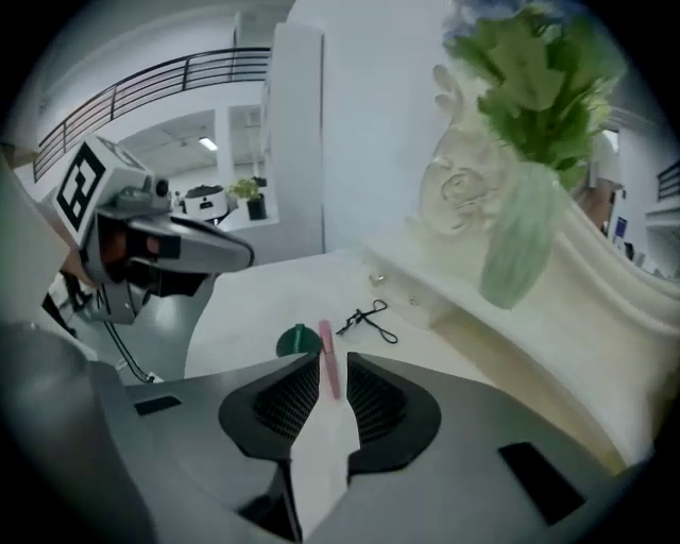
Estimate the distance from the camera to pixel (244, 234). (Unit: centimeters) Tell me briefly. Roughly 74.9 centimeters from the viewpoint.
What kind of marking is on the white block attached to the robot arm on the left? It has a black-and-white square marker pattern, like a fiducial tag.
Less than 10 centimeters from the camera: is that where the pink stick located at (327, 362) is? Nope.
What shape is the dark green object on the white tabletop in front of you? It is round.
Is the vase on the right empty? No, it holds leafy greenery.
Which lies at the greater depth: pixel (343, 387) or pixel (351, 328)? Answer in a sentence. It's pixel (351, 328).
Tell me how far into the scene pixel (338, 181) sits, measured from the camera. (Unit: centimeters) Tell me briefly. 63.7 centimeters, roughly.
